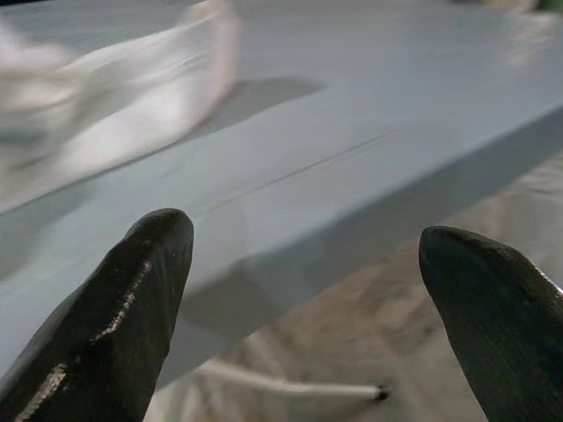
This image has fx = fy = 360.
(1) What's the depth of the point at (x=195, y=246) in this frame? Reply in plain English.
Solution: Estimated at 12 cm.
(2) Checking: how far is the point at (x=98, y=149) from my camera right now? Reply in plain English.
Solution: About 16 cm.
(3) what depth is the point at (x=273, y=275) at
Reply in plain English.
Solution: Around 12 cm.
